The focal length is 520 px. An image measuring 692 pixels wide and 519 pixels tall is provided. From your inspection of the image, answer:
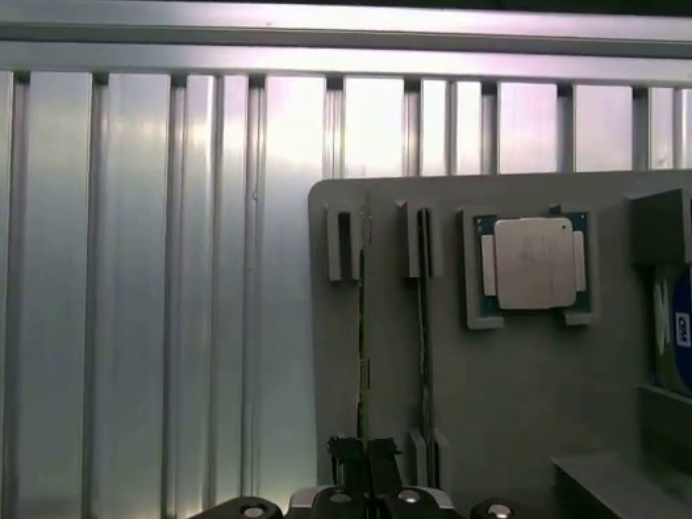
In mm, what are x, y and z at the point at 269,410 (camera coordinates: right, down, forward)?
(-38, 75, 257)

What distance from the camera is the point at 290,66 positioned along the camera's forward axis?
26.5 cm

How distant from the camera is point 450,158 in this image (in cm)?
26.6

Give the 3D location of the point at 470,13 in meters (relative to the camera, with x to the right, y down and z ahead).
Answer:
(0.065, -0.129, 0.271)

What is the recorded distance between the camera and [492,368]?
25.6 cm

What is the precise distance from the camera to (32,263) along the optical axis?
0.256 metres

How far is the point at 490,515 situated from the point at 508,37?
0.244 m

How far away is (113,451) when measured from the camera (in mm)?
255

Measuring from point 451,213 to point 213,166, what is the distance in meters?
0.122

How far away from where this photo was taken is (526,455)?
0.838 feet

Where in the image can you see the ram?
(365, 322)

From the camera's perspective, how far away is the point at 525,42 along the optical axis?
0.892 ft

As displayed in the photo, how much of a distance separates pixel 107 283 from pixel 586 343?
24.1 centimetres

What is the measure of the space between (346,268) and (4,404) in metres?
0.184

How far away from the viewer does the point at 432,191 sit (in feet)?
0.851

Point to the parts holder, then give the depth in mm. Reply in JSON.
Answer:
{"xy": [511, 401], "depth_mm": 256}
